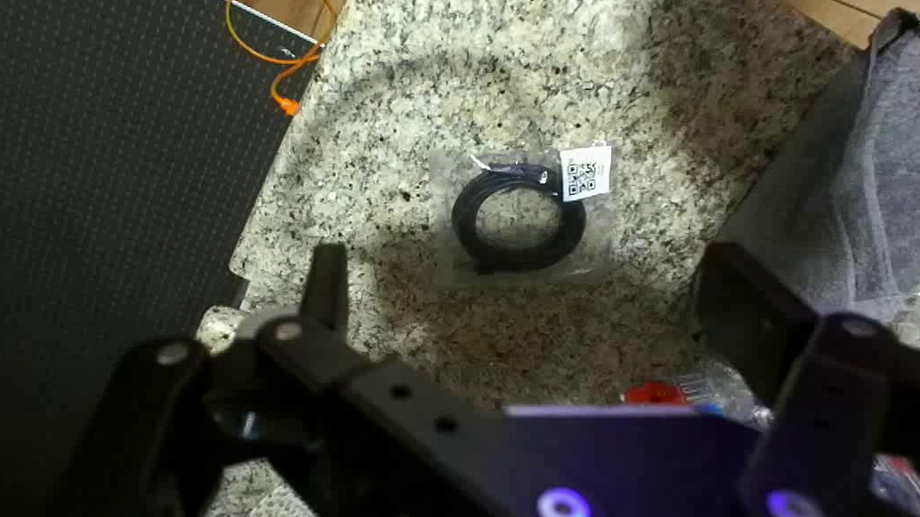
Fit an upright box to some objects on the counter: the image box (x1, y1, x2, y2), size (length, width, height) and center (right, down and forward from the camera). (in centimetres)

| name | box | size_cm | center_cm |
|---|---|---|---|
| clear plastic bag | [430, 143, 621, 287] | [18.6, 16.0, 3.2] | [6.7, -3.5, 67.2] |

